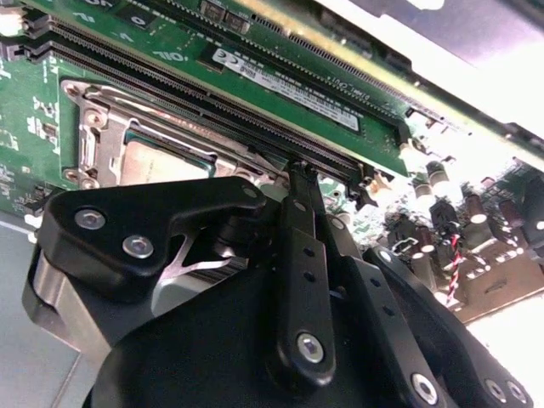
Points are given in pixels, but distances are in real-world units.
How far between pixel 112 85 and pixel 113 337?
0.365 ft

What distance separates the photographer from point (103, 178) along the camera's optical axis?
17.0 cm

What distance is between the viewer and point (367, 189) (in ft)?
0.48

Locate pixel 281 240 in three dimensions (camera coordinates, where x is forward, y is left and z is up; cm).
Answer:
(9.6, -0.3, -1.1)

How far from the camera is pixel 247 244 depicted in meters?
0.11

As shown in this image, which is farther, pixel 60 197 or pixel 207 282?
pixel 207 282

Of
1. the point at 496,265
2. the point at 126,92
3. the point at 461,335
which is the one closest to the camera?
the point at 461,335

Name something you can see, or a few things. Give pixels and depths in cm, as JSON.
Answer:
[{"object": "cover", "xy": [98, 127], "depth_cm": 14.7}]

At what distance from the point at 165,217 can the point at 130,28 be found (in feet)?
0.19

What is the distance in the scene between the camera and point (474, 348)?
8.5 cm

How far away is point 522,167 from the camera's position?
142 mm

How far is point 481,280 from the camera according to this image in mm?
167

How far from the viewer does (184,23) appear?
111mm

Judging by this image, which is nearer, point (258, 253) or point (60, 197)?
point (60, 197)

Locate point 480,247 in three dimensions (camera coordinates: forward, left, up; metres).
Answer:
(0.158, -0.099, -0.022)

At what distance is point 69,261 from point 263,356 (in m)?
0.04

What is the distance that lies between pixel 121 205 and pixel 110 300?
0.91 inches

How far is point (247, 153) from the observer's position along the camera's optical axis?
0.492 feet
